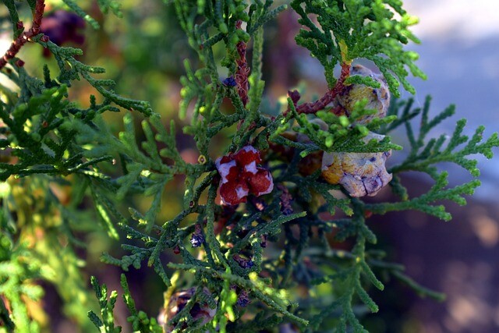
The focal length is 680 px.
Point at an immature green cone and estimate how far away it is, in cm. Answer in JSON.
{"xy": [366, 93], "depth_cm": 16.8}
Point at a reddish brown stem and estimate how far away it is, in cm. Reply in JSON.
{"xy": [242, 69], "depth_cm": 16.7}
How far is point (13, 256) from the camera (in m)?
0.150
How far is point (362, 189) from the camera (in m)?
0.168
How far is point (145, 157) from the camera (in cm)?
14.9
